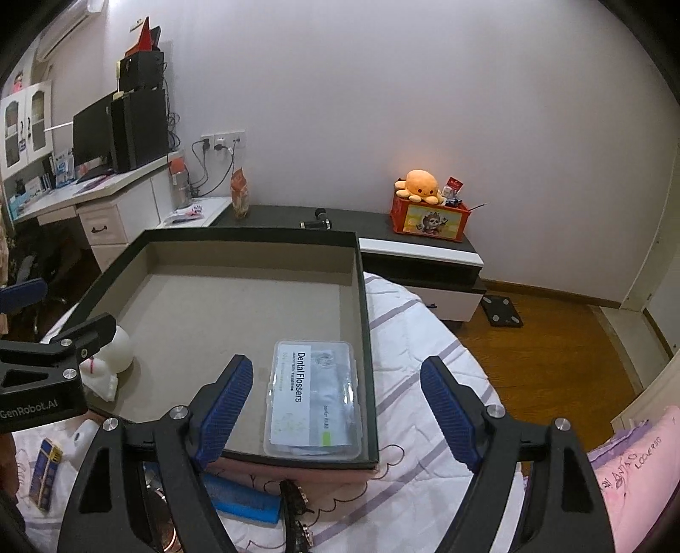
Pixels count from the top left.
Relative to the camera, the surface at (374,482) sits at a depth of 14.1 centimetres.
The depth of the surface at (336,210) is 123.1 centimetres.
The range from the camera to the surface at (456,284) is 103.7 centimetres.
